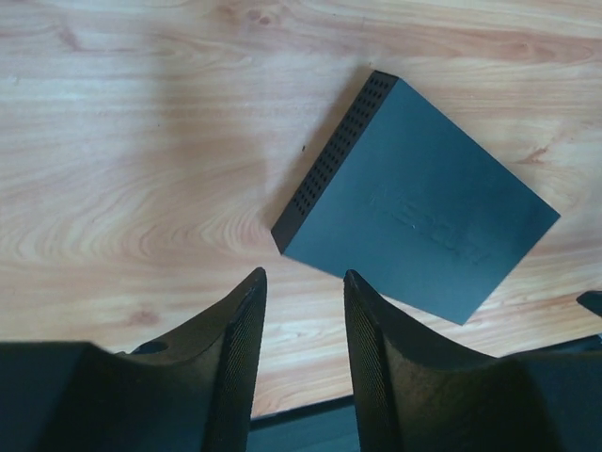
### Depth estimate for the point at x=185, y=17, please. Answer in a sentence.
Along the camera's viewing axis, the point at x=185, y=17 is 144 millimeters out.

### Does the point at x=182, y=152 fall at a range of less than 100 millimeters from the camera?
no

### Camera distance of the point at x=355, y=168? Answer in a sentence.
Measured from the camera, the point at x=355, y=168 is 172 millimeters away.

